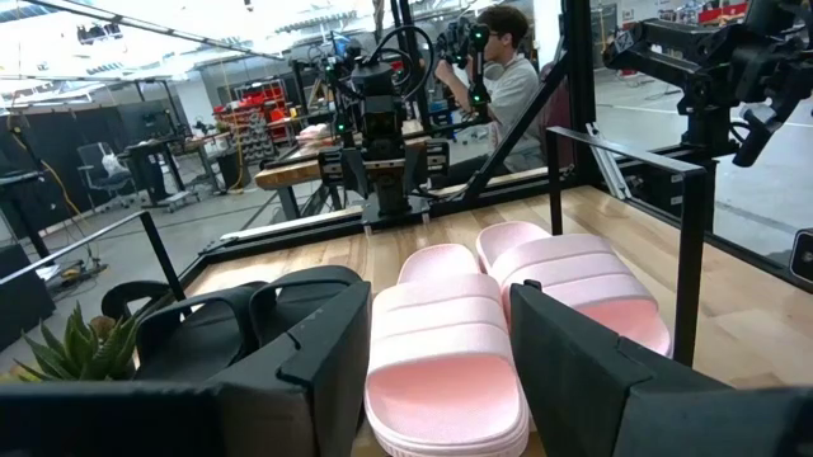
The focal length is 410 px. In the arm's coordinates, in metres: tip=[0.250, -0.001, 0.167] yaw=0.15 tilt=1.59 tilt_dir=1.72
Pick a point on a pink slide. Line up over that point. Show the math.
Pink slide: at (574, 264)
Where the gripper would land: below the image
Offset right in the image ≈ 0.092 m
Offset up in the image ≈ 0.173 m
Image right, in the arm's axes = (cos(yaw), sin(yaw)) = (cos(0.15), sin(0.15)) = (0.989, 0.149)
Image up, in the arm's axes = (-sin(yaw), cos(yaw)) = (-0.149, 0.989)
Move = offset right × image right + offset up × image up = 0.092 × (0.989, 0.149) + 0.173 × (-0.149, 0.989) = (0.065, 0.185) m
New position = tip + move = (0.250, -0.001) + (0.065, 0.185) = (0.315, 0.184) m
Distance to move = √(0.065² + 0.185²) = 0.196 m
Already lined up (within 0.02 m)? 0.196 ≥ 0.02, so no
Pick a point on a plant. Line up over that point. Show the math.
Plant: at (92, 357)
Where the gripper would land: below the image
Offset right in the image ≈ -0.300 m
Offset up in the image ≈ 0.188 m
Image right, in the arm's axes = (cos(yaw), sin(yaw)) = (cos(0.15), sin(0.15)) = (0.989, 0.149)
Image up, in the arm's axes = (-sin(yaw), cos(yaw)) = (-0.149, 0.989)
Move = offset right × image right + offset up × image up = -0.300 × (0.989, 0.149) + 0.188 × (-0.149, 0.989) = (-0.325, 0.141) m
New position = tip + move = (0.250, -0.001) + (-0.325, 0.141) = (-0.075, 0.140) m
Distance to move = √((-0.325)² + 0.141²) = 0.354 m
Already lined up (within 0.02 m)? 0.354 ≥ 0.02, so no
